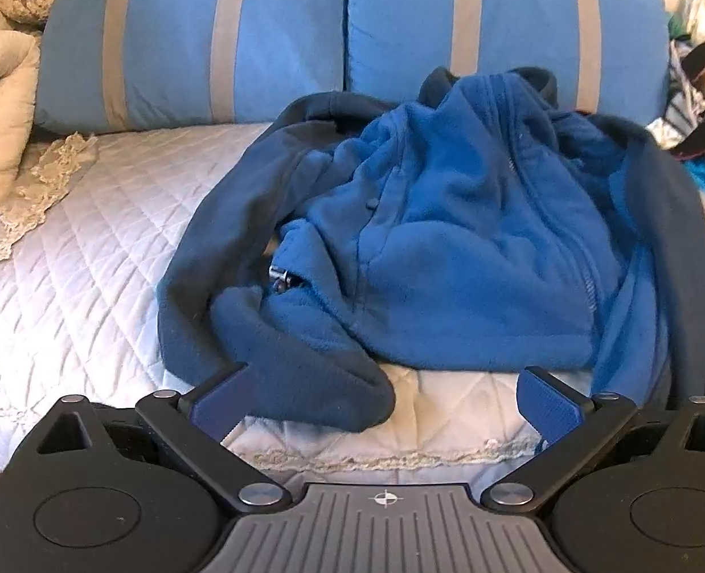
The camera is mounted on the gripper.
At what distance from the camera does the spot at pixel (169, 305) appear? -> 261 millimetres.
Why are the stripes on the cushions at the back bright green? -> They aren't green; they're beige or tan.
what depth is the bed at (75, 252) at -> 412 millimetres.
Is the spot at pixel (557, 466) further away from the camera than the fleece jacket at (445, 241)? Write 1 for yes and 0 for no. -> 0
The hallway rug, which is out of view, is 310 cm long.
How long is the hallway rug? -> The hallway rug is 310 cm long.
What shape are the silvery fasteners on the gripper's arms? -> Round, like flat discs
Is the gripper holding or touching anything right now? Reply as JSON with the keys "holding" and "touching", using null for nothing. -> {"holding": null, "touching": null}
